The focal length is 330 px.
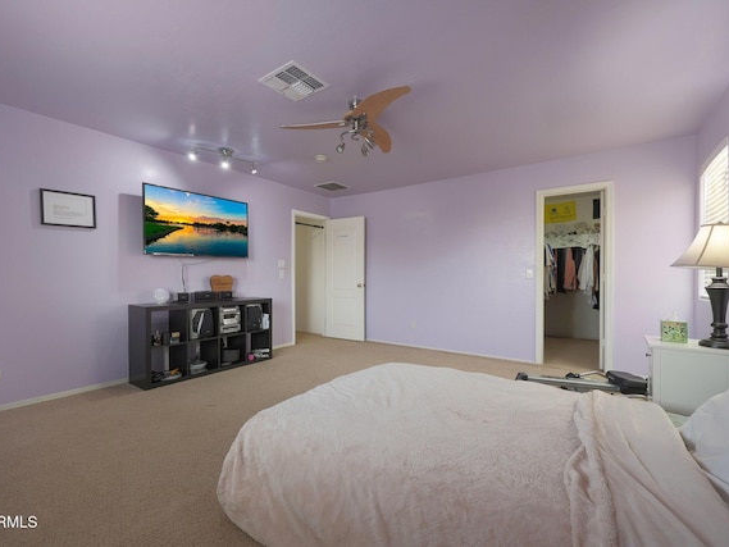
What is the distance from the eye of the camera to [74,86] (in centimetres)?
237

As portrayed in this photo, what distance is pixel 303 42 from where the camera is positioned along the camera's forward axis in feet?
6.45

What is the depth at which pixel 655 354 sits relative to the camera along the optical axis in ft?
7.14

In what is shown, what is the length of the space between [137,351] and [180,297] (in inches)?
25.7

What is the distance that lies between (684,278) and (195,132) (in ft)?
16.6

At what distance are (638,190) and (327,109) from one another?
3349 millimetres

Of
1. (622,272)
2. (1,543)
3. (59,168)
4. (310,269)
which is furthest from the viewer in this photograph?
(310,269)

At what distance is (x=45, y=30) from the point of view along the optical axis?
72.1 inches

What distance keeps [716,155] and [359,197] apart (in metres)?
4.14

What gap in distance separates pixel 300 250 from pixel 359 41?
4945 millimetres

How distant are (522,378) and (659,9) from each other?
2.32 metres

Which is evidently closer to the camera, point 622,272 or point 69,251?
point 69,251

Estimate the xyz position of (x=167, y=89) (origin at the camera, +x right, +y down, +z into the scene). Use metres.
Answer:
(-1.47, -1.37, 2.42)

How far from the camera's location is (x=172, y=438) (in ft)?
7.21

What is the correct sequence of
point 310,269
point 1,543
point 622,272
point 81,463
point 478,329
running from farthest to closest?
point 310,269
point 478,329
point 622,272
point 81,463
point 1,543

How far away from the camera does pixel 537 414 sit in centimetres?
141

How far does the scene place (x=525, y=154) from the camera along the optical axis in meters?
3.83

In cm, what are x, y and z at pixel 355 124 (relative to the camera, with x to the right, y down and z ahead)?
(-7, -111, 250)

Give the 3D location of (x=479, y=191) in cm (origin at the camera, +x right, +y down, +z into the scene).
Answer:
(155, -111, 454)

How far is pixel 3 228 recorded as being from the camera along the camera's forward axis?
2.63m

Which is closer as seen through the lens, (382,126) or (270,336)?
(382,126)

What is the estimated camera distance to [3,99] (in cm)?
254

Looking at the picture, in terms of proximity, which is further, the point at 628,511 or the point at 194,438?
the point at 194,438
